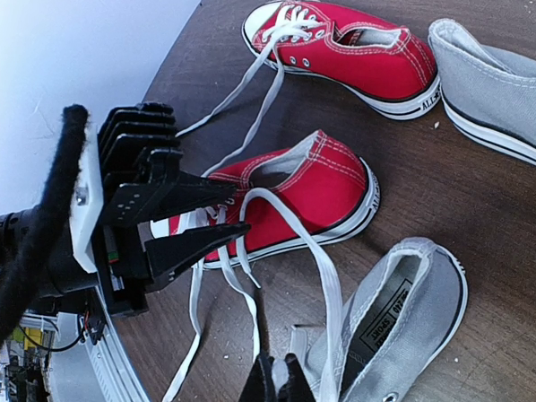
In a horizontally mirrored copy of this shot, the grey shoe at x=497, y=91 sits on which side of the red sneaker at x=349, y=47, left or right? Left.
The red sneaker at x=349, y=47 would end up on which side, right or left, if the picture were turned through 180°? Left.
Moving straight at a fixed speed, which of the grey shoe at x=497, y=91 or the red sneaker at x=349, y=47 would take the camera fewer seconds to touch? The grey shoe.
